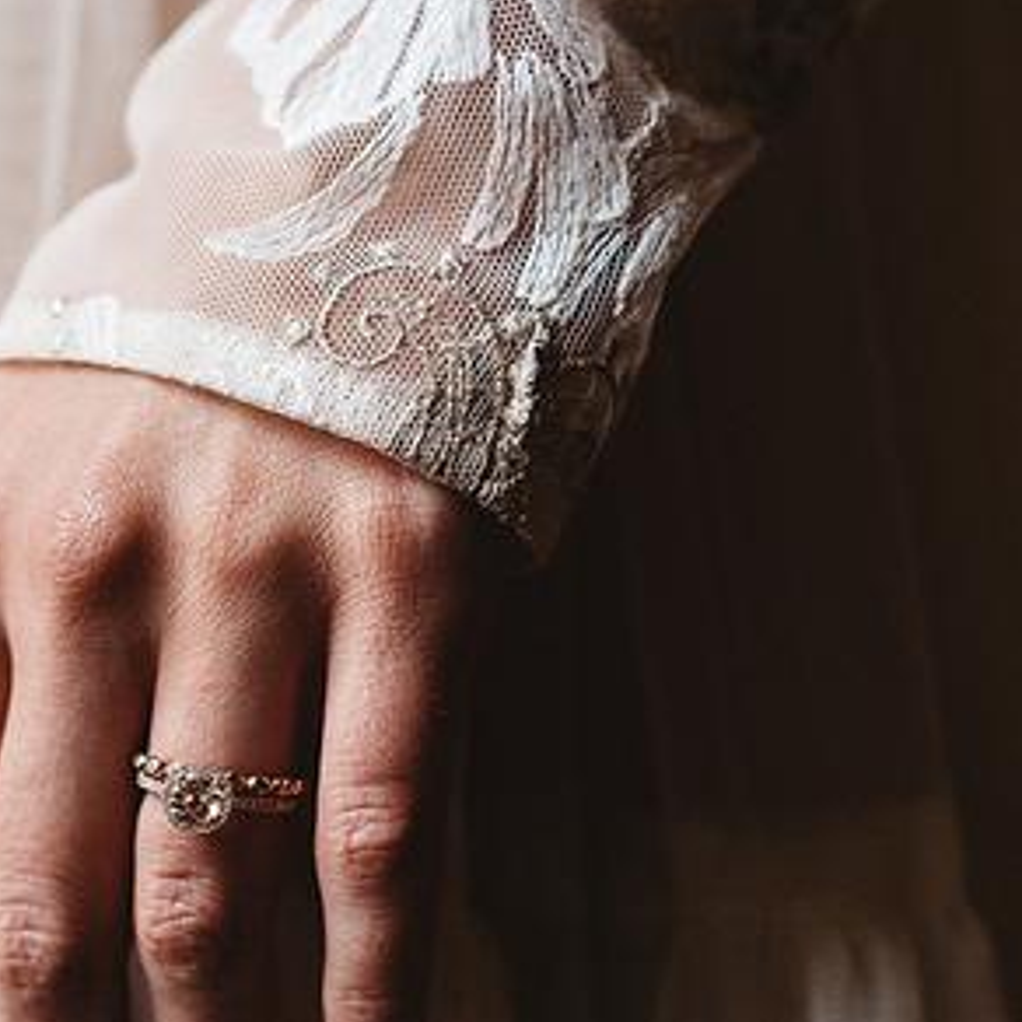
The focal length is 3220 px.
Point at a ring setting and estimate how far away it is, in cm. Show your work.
Pixel: (211, 792)
Edge pixels: (134, 778), (302, 799)
Apparent size = √((302 − 134)² + (799 − 778)²) = 169 px
Actual size ≈ 1.9 cm
Depth = focal length × actual size ÷ apparent size = 3220 × 1.9 ÷ 169 = 36.2 cm
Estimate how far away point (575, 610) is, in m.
0.415
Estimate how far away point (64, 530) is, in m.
0.362
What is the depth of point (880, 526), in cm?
40.9
